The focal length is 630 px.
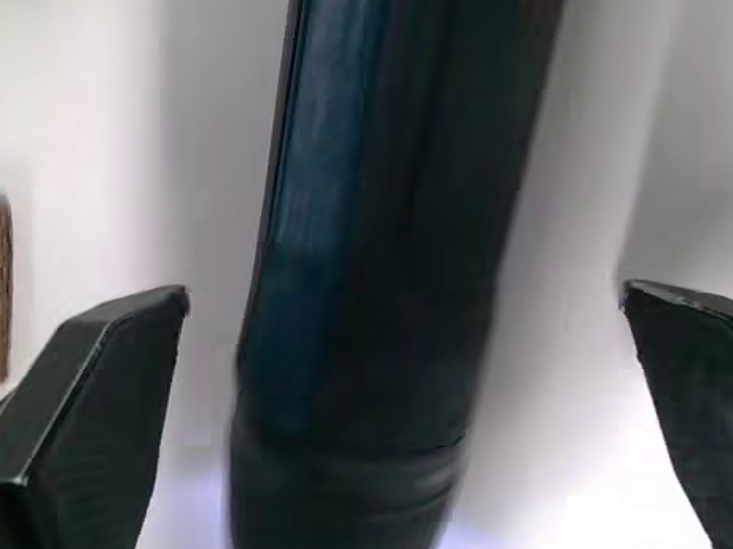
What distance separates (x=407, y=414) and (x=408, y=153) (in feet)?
0.119

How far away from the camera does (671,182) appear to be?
0.098m

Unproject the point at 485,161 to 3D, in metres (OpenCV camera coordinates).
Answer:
(0.016, -0.015, 0.083)

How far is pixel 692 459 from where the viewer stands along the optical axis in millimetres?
81

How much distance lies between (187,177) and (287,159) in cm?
4.2

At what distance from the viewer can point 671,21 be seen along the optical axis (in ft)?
0.303

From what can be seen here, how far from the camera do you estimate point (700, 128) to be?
0.096 m

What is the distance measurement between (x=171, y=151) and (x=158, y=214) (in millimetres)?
13

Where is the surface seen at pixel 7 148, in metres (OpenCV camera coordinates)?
(-0.078, -0.027, 0.133)

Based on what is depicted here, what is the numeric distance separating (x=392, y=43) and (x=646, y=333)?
0.054m

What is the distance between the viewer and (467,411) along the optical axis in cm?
9.5

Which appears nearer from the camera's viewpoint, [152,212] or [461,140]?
[461,140]

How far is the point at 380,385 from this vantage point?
8.8 centimetres

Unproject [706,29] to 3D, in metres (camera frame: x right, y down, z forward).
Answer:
(0.051, -0.037, 0.092)

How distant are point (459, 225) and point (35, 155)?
9.7cm

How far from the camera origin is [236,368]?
0.101 meters

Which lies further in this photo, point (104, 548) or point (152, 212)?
point (152, 212)

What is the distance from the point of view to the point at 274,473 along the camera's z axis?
0.311 feet

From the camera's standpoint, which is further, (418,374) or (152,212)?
(152,212)

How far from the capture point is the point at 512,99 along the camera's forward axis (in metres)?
0.082
